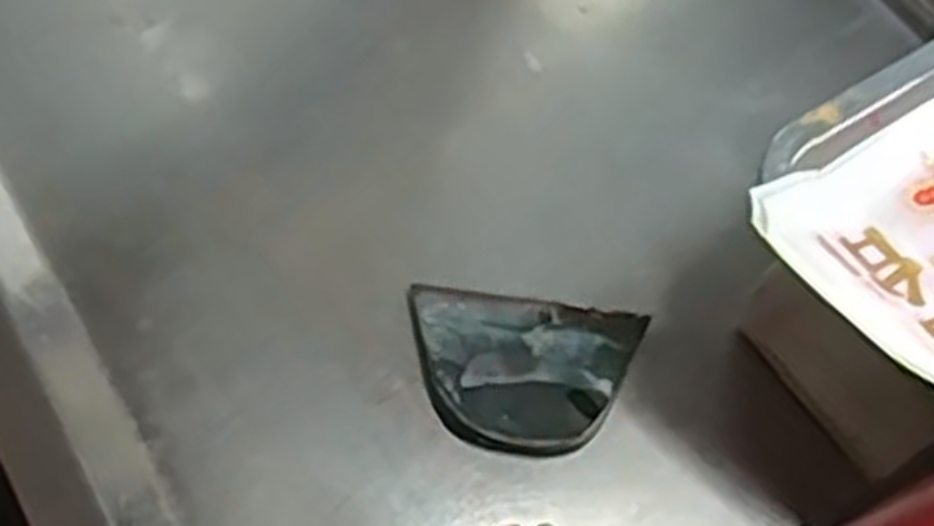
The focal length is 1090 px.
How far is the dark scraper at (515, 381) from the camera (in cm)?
38.4
